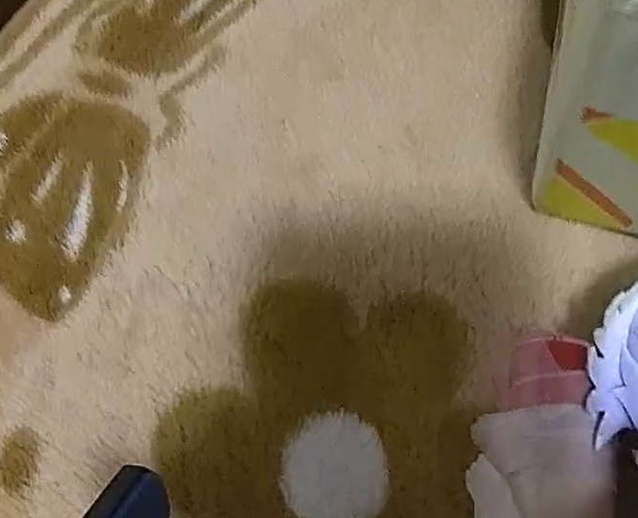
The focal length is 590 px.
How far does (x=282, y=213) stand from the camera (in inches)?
7.83

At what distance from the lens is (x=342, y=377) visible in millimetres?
175

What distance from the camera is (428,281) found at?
0.595 feet

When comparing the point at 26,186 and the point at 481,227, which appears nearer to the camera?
the point at 481,227

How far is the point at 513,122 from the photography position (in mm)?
193

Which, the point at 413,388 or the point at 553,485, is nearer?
the point at 553,485

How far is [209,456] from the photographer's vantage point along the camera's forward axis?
0.171 metres

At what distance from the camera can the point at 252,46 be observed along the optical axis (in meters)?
0.227

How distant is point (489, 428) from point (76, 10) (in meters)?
0.279

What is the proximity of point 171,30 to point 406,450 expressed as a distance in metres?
0.197

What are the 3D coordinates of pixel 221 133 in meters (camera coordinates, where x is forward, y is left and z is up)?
(0.216, 0.037, 0.047)

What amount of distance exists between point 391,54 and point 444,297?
0.313 feet

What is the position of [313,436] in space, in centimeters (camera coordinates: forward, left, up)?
(16.9, 0.3, -5.2)

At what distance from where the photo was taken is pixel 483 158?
0.628 ft

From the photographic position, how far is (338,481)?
0.162 m

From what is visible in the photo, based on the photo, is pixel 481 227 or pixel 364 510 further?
pixel 481 227

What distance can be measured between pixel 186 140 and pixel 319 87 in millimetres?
54

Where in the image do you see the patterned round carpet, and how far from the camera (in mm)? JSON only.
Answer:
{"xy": [237, 154], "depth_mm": 211}
